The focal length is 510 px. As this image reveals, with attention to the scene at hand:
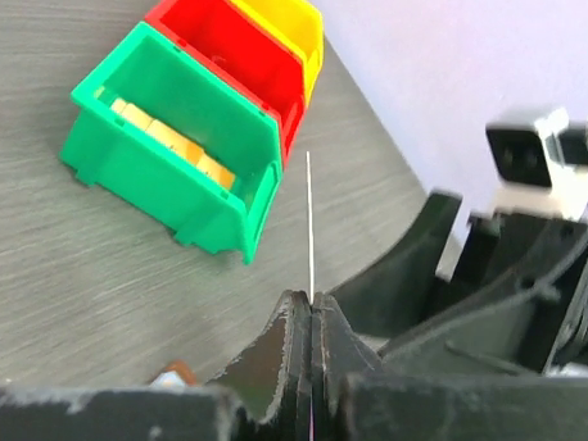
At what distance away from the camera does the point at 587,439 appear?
30mm

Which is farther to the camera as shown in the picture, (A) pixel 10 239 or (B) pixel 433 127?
(B) pixel 433 127

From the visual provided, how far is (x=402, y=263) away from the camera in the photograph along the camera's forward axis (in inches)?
11.61

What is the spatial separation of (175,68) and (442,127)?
1.450 ft

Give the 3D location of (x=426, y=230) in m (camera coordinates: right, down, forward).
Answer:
(0.081, 0.006, 0.303)

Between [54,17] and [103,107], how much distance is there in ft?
0.609

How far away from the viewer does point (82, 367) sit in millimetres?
336

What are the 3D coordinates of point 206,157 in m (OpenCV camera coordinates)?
(-0.084, -0.061, 0.493)

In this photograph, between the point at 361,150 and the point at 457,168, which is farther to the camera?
the point at 457,168

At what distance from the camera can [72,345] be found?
0.339 m

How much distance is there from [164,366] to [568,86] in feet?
1.922

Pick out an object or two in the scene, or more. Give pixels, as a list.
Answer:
- card (310,231)

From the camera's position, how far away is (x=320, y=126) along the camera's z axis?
2.161 feet

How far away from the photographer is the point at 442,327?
0.707ft

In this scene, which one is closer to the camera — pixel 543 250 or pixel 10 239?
pixel 543 250

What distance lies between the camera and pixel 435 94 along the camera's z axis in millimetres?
743

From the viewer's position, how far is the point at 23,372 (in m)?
0.314

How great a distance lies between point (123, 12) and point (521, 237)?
0.466m
